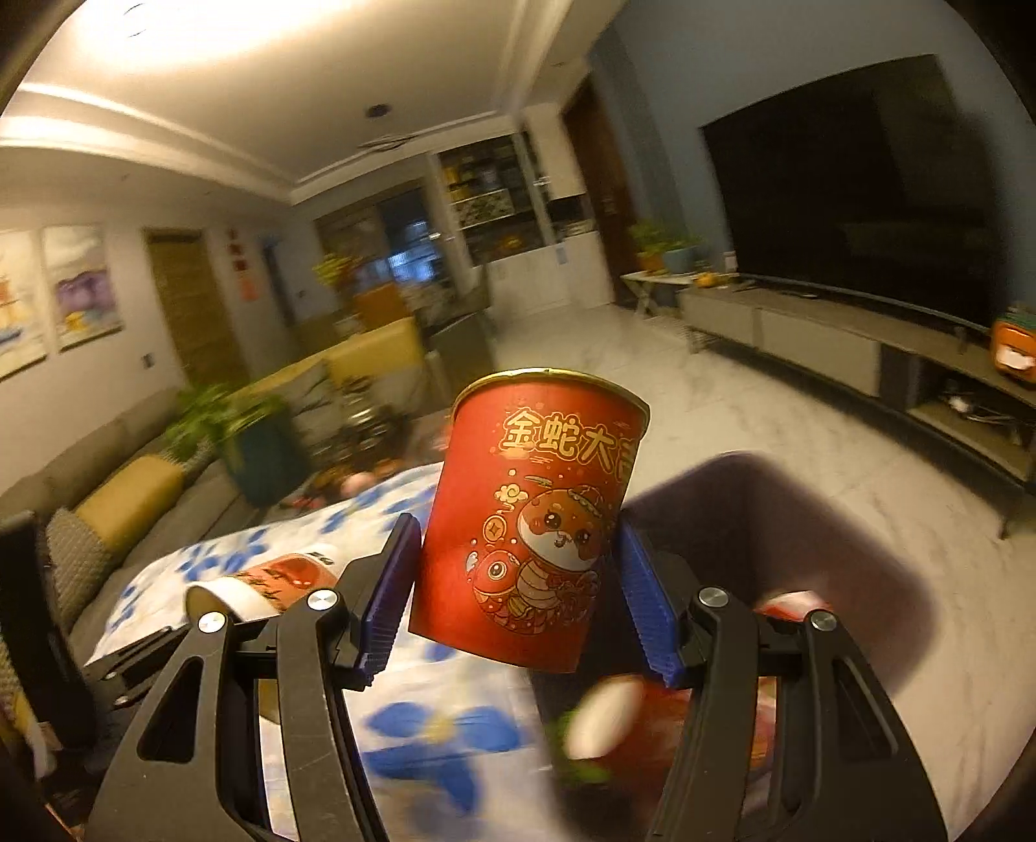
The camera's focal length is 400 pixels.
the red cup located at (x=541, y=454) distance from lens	10 cm
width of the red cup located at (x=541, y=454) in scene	5 cm
